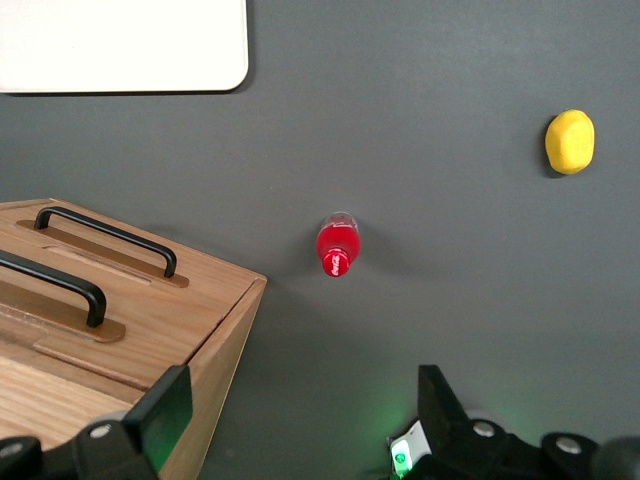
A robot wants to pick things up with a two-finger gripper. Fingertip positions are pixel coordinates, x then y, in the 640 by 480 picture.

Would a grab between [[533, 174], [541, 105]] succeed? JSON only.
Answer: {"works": false, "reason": "misses"}

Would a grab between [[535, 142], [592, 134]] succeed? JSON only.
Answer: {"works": true}

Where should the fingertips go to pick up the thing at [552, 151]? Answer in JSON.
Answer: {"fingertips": [[559, 176], [573, 107]]}

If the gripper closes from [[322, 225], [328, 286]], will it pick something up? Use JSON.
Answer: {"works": true}

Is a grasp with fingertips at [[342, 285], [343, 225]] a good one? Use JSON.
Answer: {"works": true}

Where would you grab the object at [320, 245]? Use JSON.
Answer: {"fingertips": [[306, 255], [365, 253]]}

